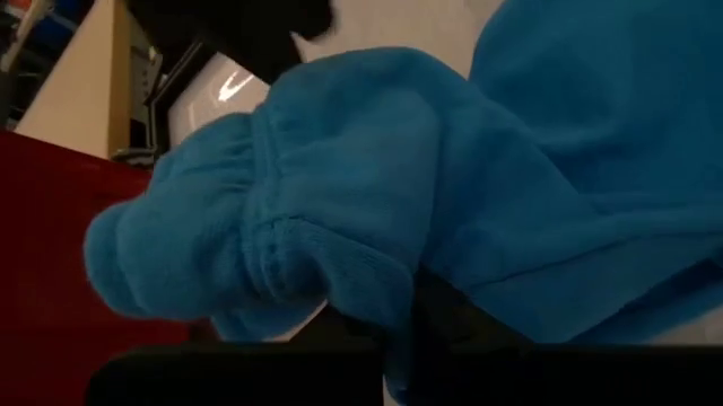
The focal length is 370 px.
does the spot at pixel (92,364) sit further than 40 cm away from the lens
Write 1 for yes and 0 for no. 0
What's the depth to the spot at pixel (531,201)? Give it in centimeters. Roughly 12.4 cm.
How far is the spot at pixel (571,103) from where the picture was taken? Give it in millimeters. Roughly 153 mm.
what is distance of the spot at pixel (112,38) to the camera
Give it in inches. Roughly 20.5 in.
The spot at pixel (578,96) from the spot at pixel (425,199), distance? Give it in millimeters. Roughly 104 mm.
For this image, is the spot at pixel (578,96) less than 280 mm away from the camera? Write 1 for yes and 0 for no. 1
